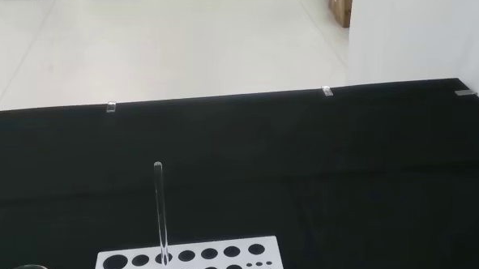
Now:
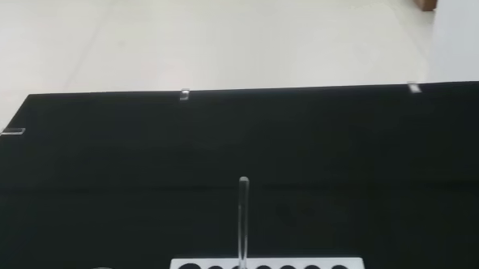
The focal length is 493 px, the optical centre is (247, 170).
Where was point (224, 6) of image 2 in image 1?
[155, 27]
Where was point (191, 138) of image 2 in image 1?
[119, 147]
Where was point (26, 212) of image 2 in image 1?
out of view
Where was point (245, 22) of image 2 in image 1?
[175, 42]
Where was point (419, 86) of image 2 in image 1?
[331, 90]
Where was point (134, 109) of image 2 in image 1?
[61, 123]
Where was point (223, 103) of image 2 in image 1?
[149, 113]
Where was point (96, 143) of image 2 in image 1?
[23, 156]
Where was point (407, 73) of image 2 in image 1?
[331, 84]
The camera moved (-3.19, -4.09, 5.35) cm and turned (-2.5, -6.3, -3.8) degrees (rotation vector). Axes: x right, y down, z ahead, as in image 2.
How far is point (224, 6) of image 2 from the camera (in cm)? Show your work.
In image 1: (155, 27)
Lens distortion: small
Without the rotation = (155, 27) rotated by (2.5, 6.3, 3.8) degrees = (220, 1)
Shift in y = 1 − 6 = -5 px, too small to triangulate
Depth ≈ 339.7 cm
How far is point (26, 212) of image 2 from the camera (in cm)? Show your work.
In image 1: out of view, so can't triangulate
Depth ≈ 79.7 cm
